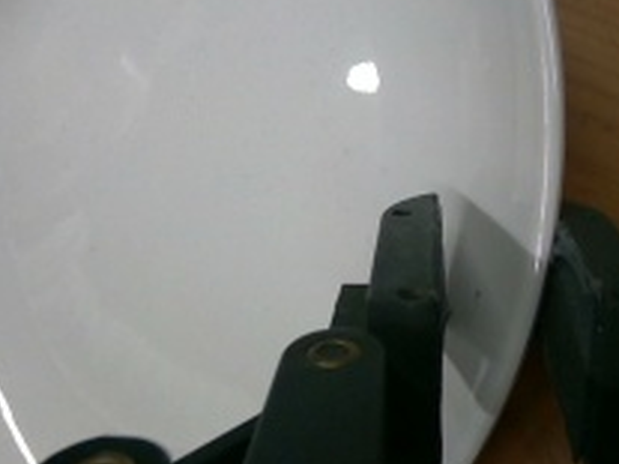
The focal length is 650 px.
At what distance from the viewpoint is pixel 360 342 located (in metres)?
0.071

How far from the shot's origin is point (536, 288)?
0.271ft

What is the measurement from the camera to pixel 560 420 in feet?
0.372

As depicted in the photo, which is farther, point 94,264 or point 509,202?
point 94,264

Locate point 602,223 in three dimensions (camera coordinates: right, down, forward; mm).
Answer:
(40, -1, 84)

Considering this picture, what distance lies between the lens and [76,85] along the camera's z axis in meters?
0.178

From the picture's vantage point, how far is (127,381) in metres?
0.167

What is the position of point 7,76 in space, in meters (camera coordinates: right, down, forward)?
(-0.079, -0.042, 0.190)

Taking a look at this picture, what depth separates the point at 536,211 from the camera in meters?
0.082

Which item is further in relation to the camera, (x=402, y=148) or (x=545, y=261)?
(x=402, y=148)

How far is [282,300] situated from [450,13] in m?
0.062

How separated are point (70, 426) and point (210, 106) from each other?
0.297 feet

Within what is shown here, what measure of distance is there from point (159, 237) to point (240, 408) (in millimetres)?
46

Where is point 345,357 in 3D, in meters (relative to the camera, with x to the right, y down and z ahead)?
(0.004, 0.013, 0.070)

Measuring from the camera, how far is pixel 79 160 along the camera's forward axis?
0.179 m

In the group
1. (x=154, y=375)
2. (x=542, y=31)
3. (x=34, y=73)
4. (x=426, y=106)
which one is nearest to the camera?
(x=542, y=31)

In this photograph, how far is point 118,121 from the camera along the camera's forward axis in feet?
0.554

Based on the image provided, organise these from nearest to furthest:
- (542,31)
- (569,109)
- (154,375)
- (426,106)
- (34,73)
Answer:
(542,31), (426,106), (569,109), (154,375), (34,73)

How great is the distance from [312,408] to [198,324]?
0.089m

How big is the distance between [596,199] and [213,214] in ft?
0.259

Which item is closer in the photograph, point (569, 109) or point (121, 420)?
point (569, 109)

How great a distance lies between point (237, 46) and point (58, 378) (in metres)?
0.101

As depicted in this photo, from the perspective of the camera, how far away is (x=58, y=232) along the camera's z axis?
0.184m
